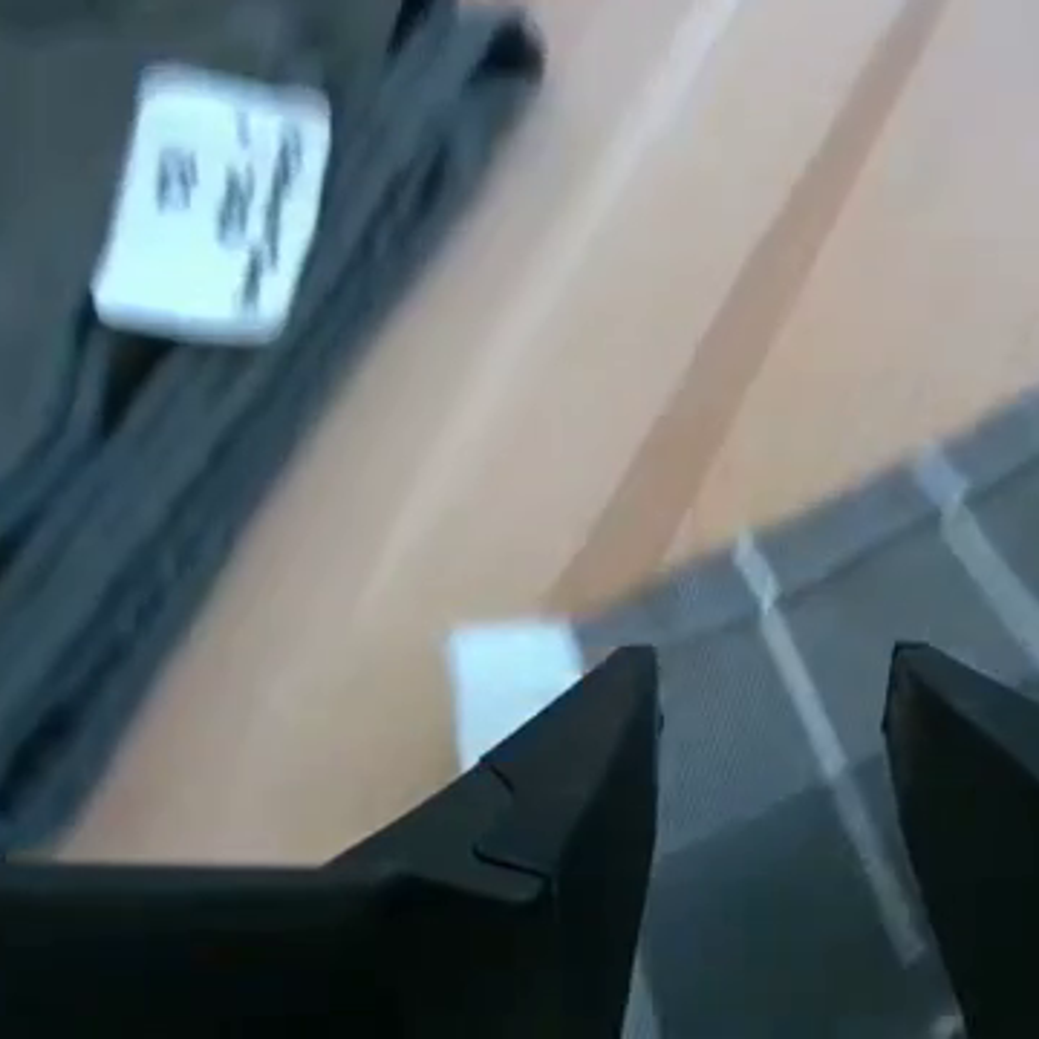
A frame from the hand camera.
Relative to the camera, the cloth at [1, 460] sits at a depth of 16 cm.
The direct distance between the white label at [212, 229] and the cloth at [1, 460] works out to 6 cm.
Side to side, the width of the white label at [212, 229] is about 4 cm.
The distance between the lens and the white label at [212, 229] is 17 cm.
